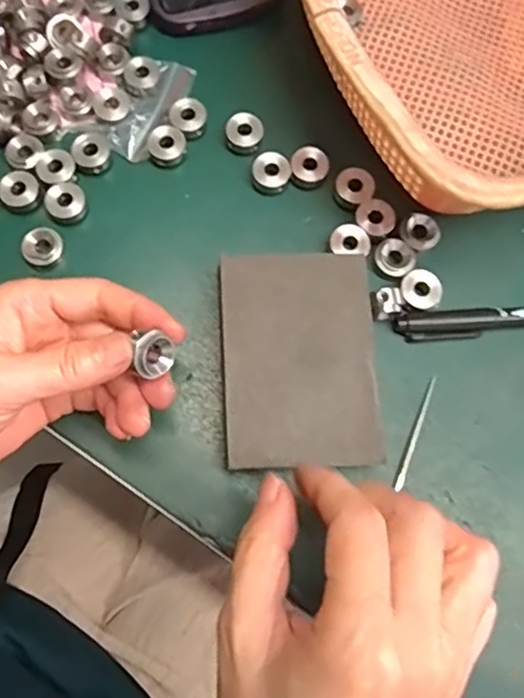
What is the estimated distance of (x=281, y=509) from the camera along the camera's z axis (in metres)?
0.221

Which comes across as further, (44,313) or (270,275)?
(270,275)

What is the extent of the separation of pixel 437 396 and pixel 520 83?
185 millimetres

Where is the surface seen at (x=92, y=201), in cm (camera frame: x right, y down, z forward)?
(-8.9, -7.8, 30.3)

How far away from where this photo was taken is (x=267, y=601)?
0.207m

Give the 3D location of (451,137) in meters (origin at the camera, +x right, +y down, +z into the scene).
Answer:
(0.100, -0.113, 0.318)

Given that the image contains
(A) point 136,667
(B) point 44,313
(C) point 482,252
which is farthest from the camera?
(A) point 136,667

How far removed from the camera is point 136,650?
17.15 inches

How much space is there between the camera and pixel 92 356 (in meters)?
0.225

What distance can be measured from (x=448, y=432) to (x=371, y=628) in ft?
0.442

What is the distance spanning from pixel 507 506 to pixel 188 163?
228 millimetres

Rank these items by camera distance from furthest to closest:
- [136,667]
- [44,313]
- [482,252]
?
[136,667] > [482,252] > [44,313]

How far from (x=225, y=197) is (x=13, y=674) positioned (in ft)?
0.855

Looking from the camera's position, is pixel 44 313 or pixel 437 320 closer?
pixel 44 313

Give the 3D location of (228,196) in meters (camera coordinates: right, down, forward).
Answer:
(-0.018, -0.081, 0.312)

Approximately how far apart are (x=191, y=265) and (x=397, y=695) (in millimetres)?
200

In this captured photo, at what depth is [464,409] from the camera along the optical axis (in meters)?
0.300

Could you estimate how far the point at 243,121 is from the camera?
308 mm

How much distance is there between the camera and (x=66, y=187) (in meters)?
0.291

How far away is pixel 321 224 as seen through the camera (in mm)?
312

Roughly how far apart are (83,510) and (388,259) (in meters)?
0.331

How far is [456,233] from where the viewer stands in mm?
315

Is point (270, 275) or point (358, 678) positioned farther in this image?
point (270, 275)
